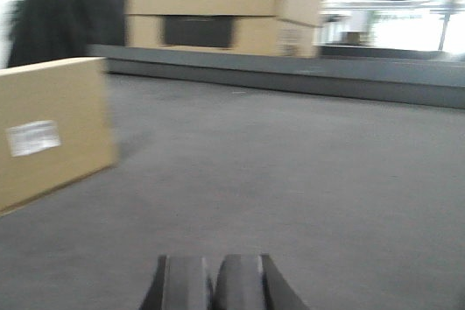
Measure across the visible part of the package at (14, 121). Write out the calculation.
Physical span ~ 15.2 cm
Endpoints: (6, 69), (28, 200)
Apparent span = sqrt((28 - 6)**2 + (200 - 69)**2) = 133 px
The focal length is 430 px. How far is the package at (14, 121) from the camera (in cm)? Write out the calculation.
Depth = focal length * physical span / apparent span = 430 * 15.2 / 133 = 49.1 cm
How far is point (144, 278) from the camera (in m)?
0.38
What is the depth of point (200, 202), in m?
0.51
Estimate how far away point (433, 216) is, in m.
0.46
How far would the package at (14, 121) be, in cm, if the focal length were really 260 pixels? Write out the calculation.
Depth = focal length * physical span / apparent span = 260 * 15.2 / 133 = 29.7 cm
